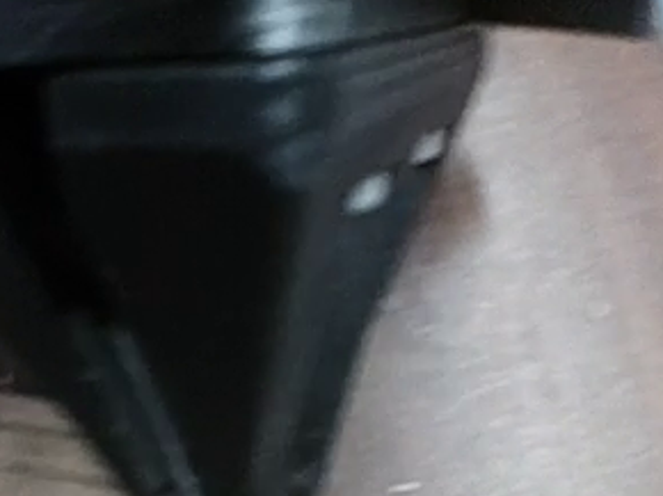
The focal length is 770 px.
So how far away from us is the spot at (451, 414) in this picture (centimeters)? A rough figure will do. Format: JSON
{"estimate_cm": 12}
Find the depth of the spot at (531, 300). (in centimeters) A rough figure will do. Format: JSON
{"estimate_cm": 13}
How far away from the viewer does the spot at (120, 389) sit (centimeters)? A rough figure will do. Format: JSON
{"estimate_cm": 8}
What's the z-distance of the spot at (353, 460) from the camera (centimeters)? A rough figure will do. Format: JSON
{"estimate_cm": 12}
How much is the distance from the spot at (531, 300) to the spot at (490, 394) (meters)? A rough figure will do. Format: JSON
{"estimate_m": 0.02}
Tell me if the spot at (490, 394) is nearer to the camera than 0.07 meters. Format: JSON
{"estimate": false}
